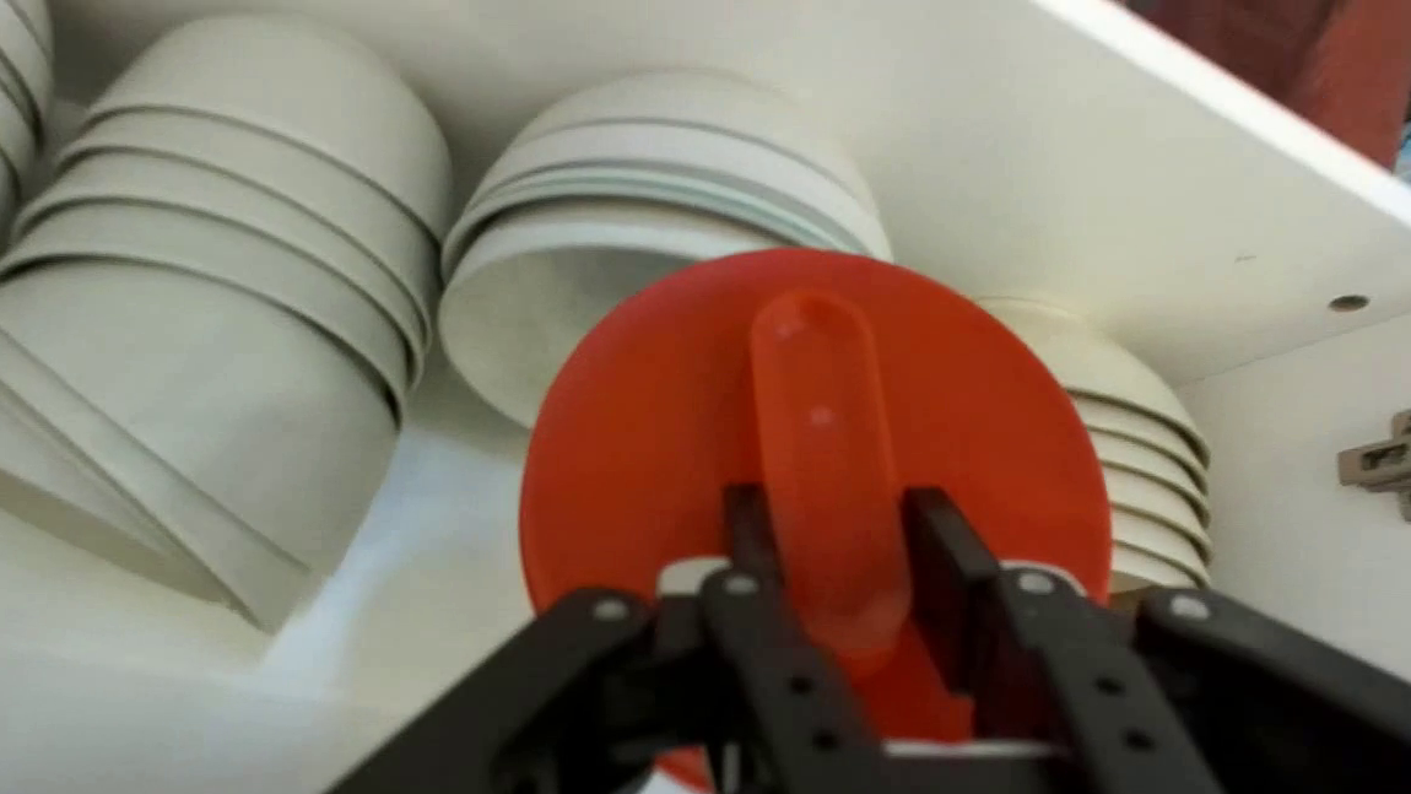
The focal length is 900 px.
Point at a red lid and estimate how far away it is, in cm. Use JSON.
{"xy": [798, 372], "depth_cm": 17.1}
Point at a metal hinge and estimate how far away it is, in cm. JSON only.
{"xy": [1407, 464], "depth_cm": 37.6}
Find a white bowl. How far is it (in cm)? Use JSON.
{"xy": [274, 71], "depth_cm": 31.5}
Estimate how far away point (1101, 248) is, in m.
0.393
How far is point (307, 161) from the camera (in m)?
0.307
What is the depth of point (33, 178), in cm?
33.6
